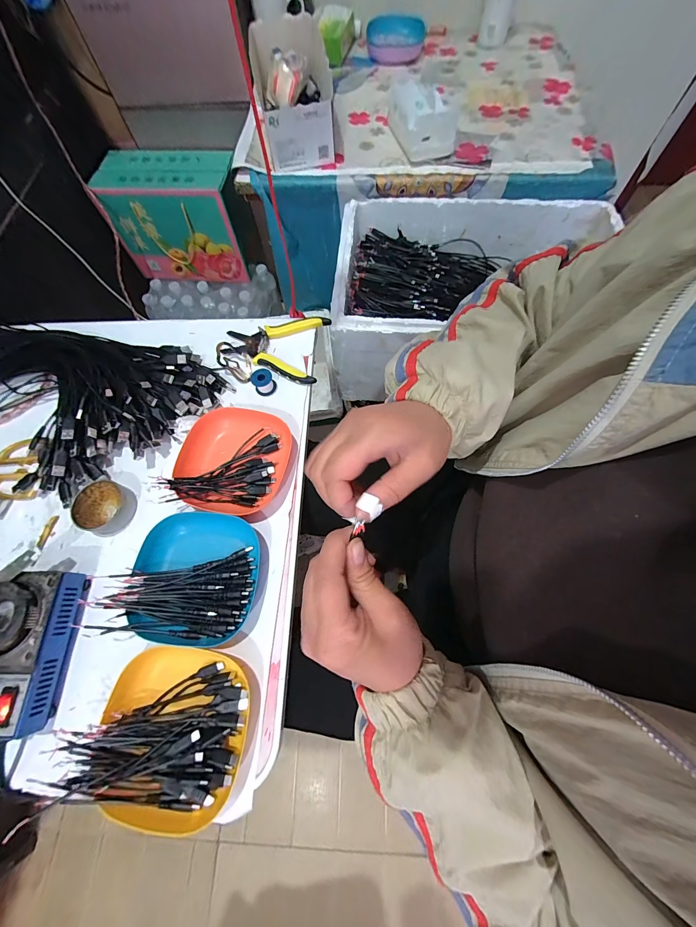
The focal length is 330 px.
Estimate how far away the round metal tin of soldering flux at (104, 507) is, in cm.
42.2
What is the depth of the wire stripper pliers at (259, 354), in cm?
51.2
